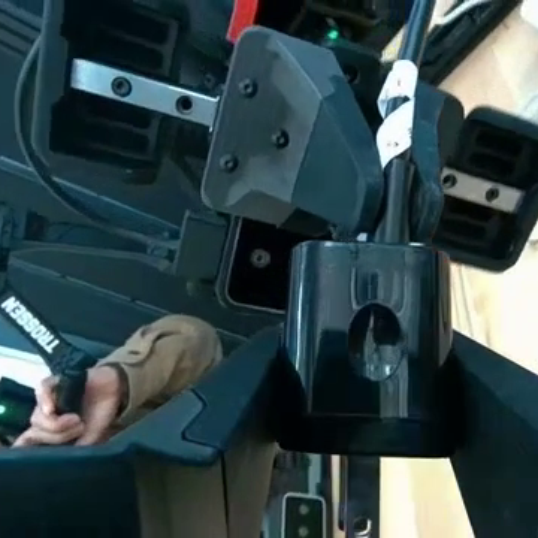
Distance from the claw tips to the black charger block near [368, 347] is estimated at 2.2 cm.
